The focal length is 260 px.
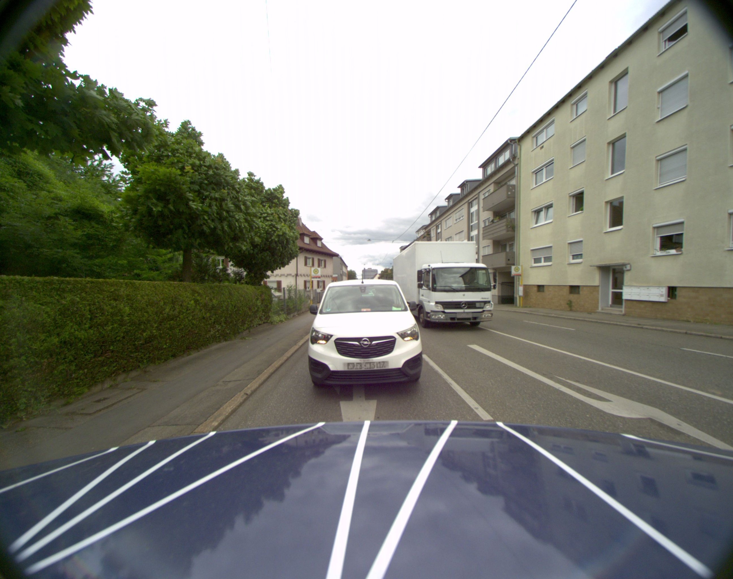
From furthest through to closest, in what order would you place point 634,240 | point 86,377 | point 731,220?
point 634,240 > point 731,220 > point 86,377

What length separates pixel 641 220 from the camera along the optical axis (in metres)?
11.8

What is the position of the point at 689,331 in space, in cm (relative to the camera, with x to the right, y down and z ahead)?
(1133, 139, 907)

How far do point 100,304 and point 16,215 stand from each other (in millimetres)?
7049

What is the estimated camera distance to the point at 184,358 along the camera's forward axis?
5592 millimetres

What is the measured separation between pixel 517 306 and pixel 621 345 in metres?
15.1

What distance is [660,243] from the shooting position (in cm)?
1127

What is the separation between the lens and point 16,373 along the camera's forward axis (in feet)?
9.10

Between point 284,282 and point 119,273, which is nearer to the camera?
point 119,273

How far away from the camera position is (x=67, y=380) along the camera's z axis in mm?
3281

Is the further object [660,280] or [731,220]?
[660,280]

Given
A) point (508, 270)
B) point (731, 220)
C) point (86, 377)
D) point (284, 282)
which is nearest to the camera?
point (86, 377)

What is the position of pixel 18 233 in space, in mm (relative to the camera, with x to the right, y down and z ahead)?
(-8537, -1437, 6296)

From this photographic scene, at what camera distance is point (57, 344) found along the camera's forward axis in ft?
10.3

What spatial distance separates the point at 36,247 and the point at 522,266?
2491 centimetres

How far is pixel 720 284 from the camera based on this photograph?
9.24 m

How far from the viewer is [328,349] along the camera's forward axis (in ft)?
12.2

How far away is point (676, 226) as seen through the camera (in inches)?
418

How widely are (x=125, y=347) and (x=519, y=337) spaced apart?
9.89 m

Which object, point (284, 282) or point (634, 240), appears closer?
point (634, 240)

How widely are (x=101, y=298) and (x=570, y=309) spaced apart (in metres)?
20.5

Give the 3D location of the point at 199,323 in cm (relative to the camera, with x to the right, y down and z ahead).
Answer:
(-380, 69, 581)

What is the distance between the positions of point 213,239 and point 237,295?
8.26ft
